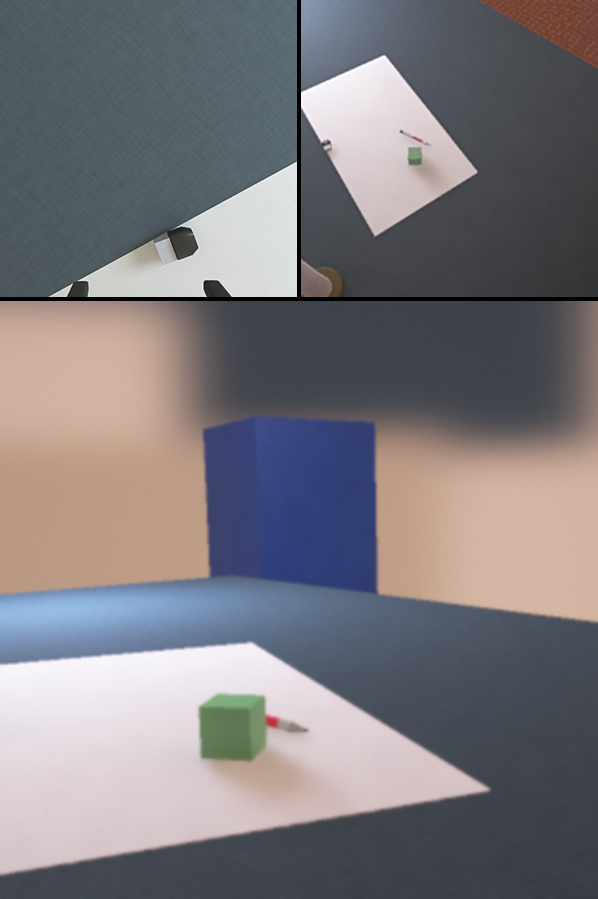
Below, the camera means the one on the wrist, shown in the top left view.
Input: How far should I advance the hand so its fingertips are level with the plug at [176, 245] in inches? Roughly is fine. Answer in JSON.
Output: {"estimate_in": 4}
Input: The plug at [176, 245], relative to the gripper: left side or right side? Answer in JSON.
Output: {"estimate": "right"}
